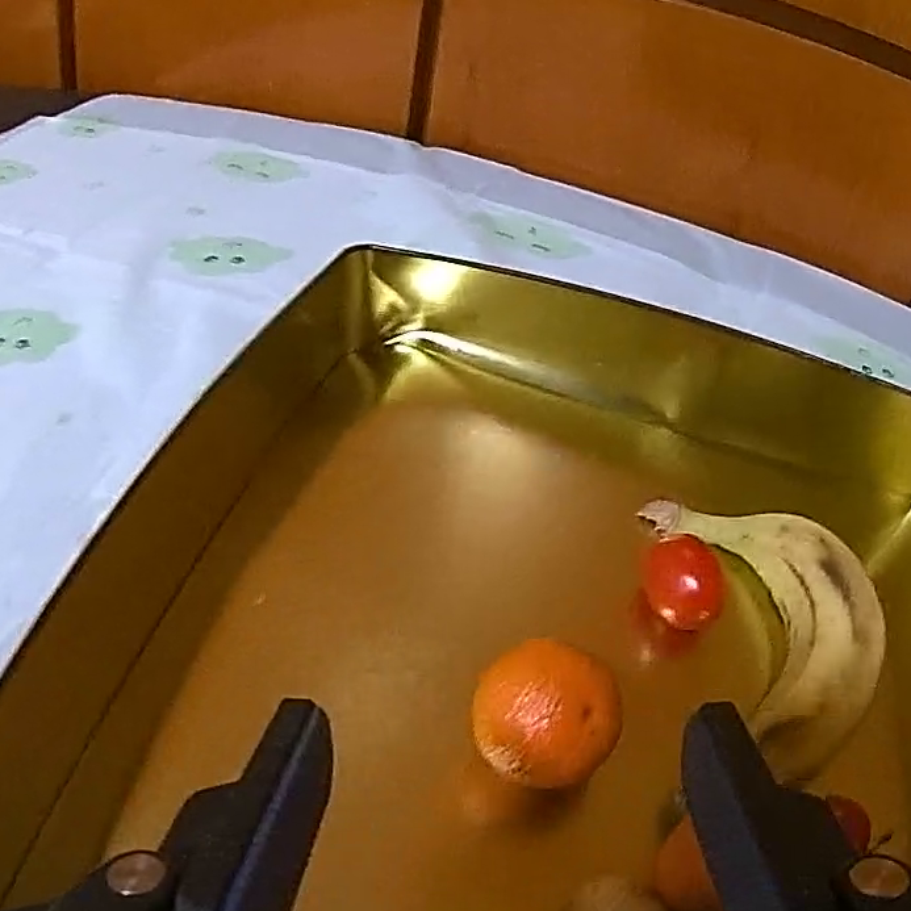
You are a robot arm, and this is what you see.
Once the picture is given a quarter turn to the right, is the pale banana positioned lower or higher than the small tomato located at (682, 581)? lower
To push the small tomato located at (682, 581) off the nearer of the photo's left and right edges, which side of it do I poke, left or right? left
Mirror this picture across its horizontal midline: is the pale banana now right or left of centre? right
